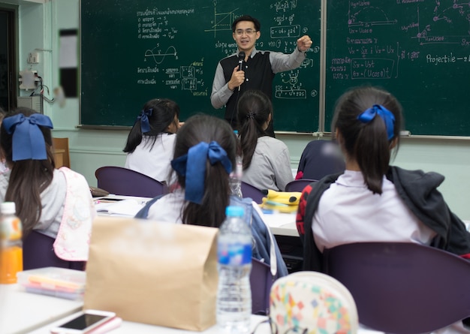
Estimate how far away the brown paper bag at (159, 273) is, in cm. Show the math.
Edges: (86, 273), (217, 273)
Real size ≈ 24.6 cm
Size in the image = 217 - 86 = 131 px
Focal length ≈ 530 px
Distance = focal length · real size / size in the image = 530 · 24.6 / 131 = 99.5 cm
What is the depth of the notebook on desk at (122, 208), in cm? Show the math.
Edges: (94, 199), (149, 199)
Real size ≈ 25.0 cm
Size in the image = 149 - 94 = 55 px
Distance = focal length · real size / size in the image = 530 · 25.0 / 55 = 240.9 cm
